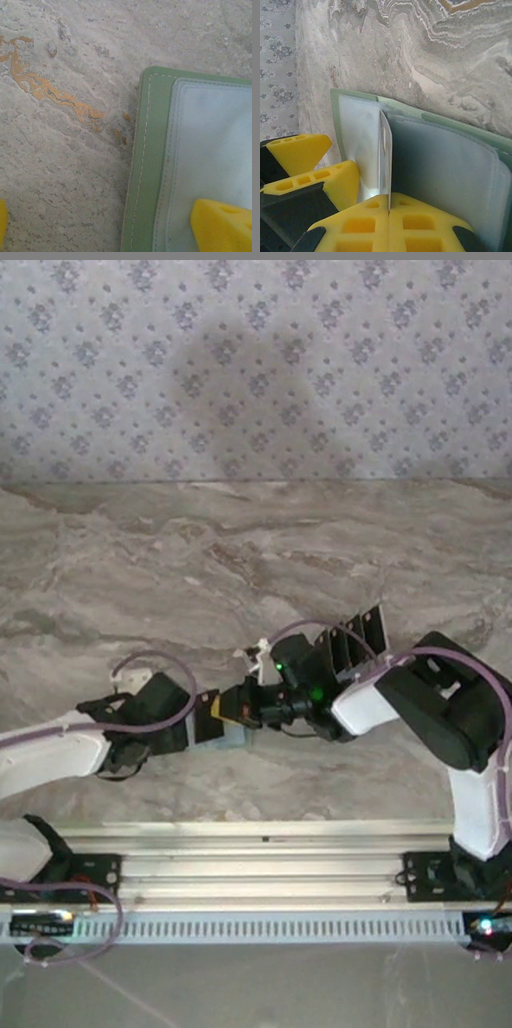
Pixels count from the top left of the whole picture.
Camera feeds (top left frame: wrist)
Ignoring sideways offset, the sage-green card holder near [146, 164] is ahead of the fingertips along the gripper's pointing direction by 0.8 cm.
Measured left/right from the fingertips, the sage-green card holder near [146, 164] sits 2.0 cm to the right.
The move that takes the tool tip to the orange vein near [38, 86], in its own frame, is 2.9 cm to the left, 4.7 cm up and 3.0 cm forward.
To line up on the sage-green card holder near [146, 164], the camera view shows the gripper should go up.
